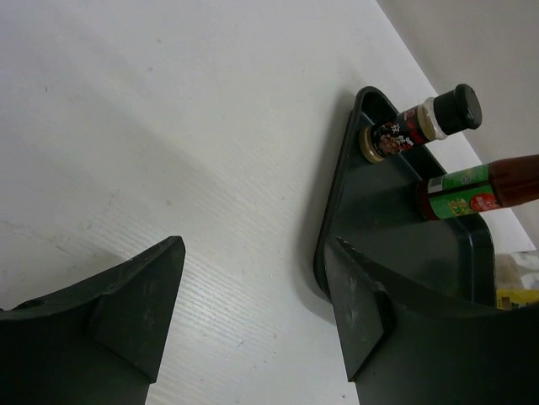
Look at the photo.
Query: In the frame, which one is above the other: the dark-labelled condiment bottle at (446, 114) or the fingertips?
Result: the dark-labelled condiment bottle at (446, 114)
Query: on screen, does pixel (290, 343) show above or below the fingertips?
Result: below
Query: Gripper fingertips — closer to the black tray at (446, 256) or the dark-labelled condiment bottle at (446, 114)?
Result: the dark-labelled condiment bottle
